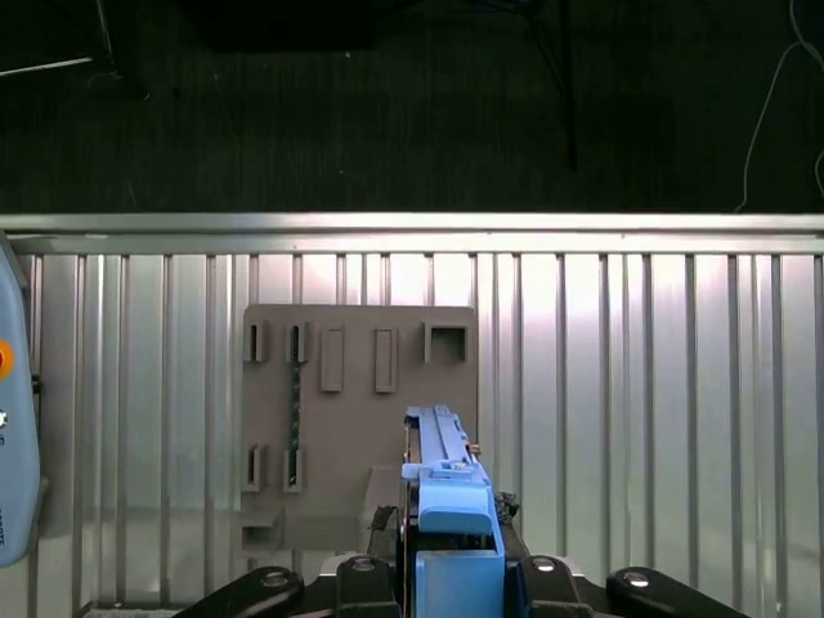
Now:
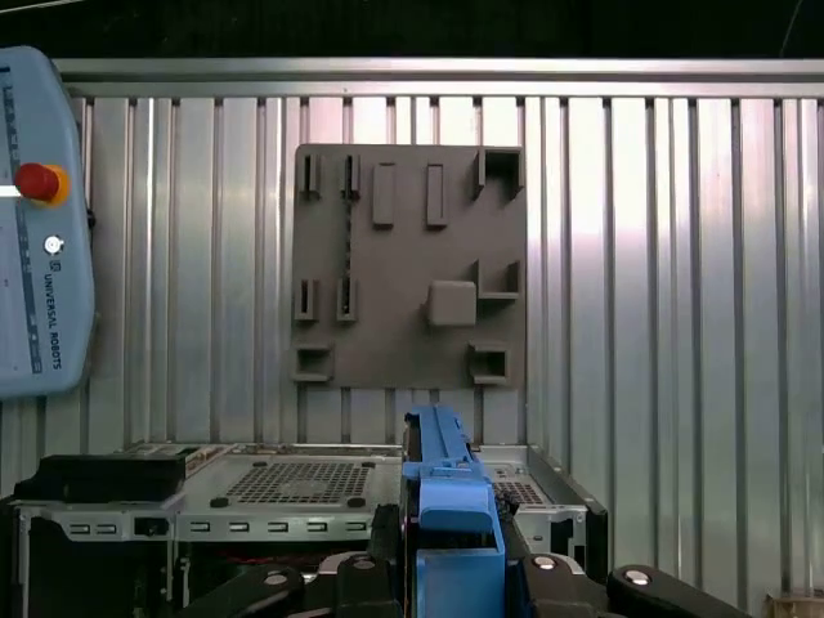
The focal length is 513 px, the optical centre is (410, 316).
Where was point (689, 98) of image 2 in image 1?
[643, 254]
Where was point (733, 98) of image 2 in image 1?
[687, 253]
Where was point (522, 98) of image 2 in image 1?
[474, 254]
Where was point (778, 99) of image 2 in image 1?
[732, 255]
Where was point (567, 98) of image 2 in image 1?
[519, 254]
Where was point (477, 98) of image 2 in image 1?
[428, 254]
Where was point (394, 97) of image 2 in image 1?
[344, 253]
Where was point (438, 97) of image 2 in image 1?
[389, 253]
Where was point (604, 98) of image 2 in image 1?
[557, 254]
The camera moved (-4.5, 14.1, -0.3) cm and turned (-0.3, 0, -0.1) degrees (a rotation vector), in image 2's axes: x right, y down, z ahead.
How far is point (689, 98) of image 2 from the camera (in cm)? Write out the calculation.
In image 1: (643, 254)
Lens distortion: small
Corrected for the turn = (643, 254) rotated by (0.3, 0, 0.1) degrees = (643, 252)
Shift in y = 252 - 98 = 154 px
Pixels from centre = 252 - 316 = -64 px
Depth = (focal length × move down - pixels from centre × move ahead) / shift = (513 × 14.1 - (-64) × (-0.3)) / 154 = (7233.3 - 19.2) / 154 = 7214.1 / 154 = 46.8 cm
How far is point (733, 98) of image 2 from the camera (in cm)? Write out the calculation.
In image 1: (687, 253)
Lens distortion: small
Corrected for the turn = (687, 253) rotated by (0.3, 0, 0.1) degrees = (687, 251)
Shift in y = 251 - 98 = 153 px
Pixels from centre = 251 - 316 = -65 px
Depth = (focal length × move down - pixels from centre × move ahead) / shift = (513 × 14.1 - (-65) × (-0.3)) / 153 = (7233.3 - 19.5) / 153 = 7213.8 / 153 = 47.1 cm
